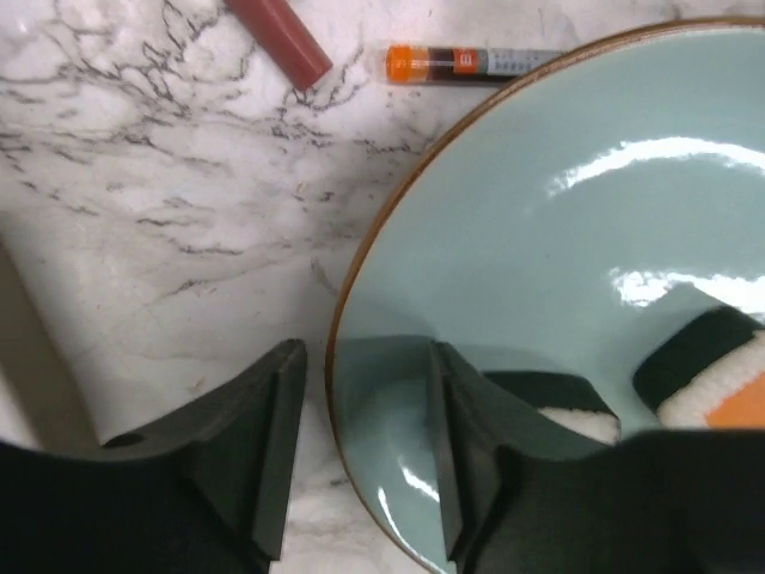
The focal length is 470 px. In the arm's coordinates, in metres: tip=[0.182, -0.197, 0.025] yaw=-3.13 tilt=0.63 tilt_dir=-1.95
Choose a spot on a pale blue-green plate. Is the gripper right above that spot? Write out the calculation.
Pale blue-green plate: pixel (601, 185)
Spot straight below the gripper: (365, 352)
Offset right in the picture ~ 0.061 m
Offset up in the picture ~ 0.052 m
Picture right, in the arm's axes = (cos(yaw), sin(yaw)) = (cos(-3.13), sin(-3.13)) = (-1.000, -0.012)
Picture up, in the arm's axes = (-sin(yaw), cos(yaw)) = (0.012, -1.000)
Move = offset right * picture right + offset up * picture up = 0.061 * (-1.000, -0.012) + 0.052 * (0.012, -1.000) = (-0.060, -0.053) m
Goal = tip + move = (0.182, -0.197) + (-0.060, -0.053) = (0.122, -0.250) m
Length of the move = sqrt((-0.060)**2 + (-0.053)**2) = 0.080 m
Lined up (within 0.02 m)? 0.080 >= 0.02, so no
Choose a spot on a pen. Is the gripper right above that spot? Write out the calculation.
Pen: pixel (410, 65)
Spot straight below the gripper: (365, 352)
Offset right in the picture ~ 0.015 m
Offset up in the picture ~ 0.085 m
Picture right, in the arm's axes = (cos(yaw), sin(yaw)) = (cos(-3.13), sin(-3.13)) = (-1.000, -0.012)
Picture up, in the arm's axes = (-sin(yaw), cos(yaw)) = (0.012, -1.000)
Move = offset right * picture right + offset up * picture up = 0.015 * (-1.000, -0.012) + 0.085 * (0.012, -1.000) = (-0.014, -0.085) m
Goal = tip + move = (0.182, -0.197) + (-0.014, -0.085) = (0.168, -0.282) m
Length of the move = sqrt((-0.014)**2 + (-0.085)**2) = 0.086 m
Lined up (within 0.02 m)? 0.086 >= 0.02, so no
